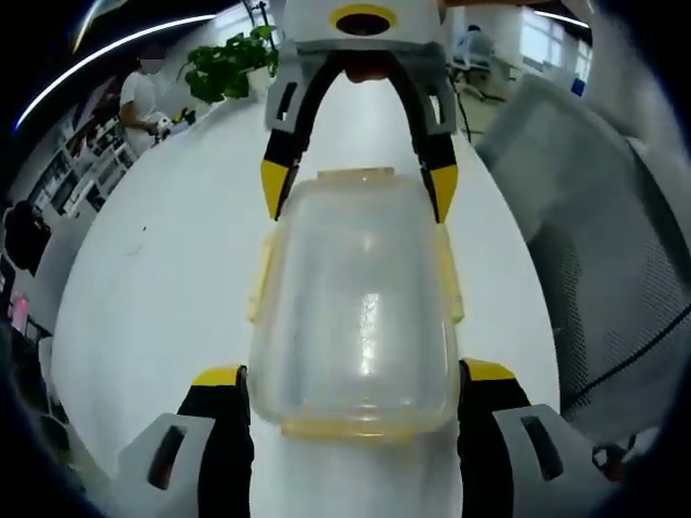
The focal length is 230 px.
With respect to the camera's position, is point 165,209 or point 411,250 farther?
point 165,209

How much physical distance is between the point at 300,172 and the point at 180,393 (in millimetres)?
316

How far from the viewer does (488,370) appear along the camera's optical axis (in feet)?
0.313

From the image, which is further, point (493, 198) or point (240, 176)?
point (240, 176)

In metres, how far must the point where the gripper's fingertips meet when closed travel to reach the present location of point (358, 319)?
0.067

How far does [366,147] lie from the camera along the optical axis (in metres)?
0.320

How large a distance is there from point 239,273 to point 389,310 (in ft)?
0.513

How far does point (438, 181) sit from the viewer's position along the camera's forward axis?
141 millimetres

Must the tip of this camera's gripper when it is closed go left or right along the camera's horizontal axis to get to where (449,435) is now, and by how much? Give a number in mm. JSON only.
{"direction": "right", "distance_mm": 78}

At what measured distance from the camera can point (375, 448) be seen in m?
0.127

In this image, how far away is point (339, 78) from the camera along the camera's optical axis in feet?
1.952

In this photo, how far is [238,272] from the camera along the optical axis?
0.222m

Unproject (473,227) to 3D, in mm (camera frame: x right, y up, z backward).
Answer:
(134, 36, -224)

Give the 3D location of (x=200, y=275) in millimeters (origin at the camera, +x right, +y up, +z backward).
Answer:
(-177, -19, -226)

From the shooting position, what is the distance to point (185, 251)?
25.0 cm

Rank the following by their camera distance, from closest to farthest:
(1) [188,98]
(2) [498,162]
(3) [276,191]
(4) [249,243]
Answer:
(3) [276,191] → (4) [249,243] → (2) [498,162] → (1) [188,98]

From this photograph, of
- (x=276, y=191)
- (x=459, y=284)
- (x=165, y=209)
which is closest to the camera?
(x=276, y=191)

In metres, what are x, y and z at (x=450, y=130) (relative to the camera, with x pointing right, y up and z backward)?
(0.063, 0.083, -0.119)

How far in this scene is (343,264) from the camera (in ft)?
0.716

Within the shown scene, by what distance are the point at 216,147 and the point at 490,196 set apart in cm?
54.5

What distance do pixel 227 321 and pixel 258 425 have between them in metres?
0.104

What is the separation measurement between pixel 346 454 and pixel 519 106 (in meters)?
0.461

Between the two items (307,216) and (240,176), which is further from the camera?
(240,176)

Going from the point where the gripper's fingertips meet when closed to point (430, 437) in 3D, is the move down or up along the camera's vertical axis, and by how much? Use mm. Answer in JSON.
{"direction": "down", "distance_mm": 84}

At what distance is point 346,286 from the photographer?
20.8 cm

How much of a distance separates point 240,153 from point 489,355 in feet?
1.582

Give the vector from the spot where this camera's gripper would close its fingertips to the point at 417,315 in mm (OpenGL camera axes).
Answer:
(59, 2, -63)
